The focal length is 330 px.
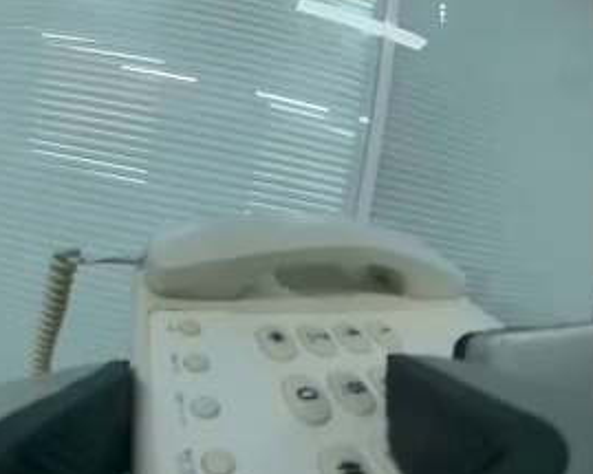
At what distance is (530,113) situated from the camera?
854 millimetres

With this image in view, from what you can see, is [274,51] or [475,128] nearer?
[274,51]

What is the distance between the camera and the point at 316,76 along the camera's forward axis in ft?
2.249

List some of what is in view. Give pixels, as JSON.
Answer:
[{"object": "coiled cord", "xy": [54, 303]}, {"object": "loose handset", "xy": [292, 263]}]

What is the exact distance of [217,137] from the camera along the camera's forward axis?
25.62 inches

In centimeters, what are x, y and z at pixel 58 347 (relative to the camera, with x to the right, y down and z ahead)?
(-51.7, 26.1, 61.4)

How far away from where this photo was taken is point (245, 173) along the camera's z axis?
0.677m

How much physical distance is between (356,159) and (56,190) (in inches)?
25.85

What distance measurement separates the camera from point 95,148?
1.923 ft

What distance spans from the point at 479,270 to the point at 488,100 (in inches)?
17.80

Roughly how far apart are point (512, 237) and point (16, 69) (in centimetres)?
131.9

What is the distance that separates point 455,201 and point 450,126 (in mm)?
187

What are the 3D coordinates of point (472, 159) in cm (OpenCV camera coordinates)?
(46.1, -19.0, 81.7)

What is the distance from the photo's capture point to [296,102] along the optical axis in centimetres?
68.3

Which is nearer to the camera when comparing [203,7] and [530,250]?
[203,7]

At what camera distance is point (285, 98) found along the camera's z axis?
0.675 m

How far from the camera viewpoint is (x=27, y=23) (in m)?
0.493

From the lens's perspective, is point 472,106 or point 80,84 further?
point 472,106
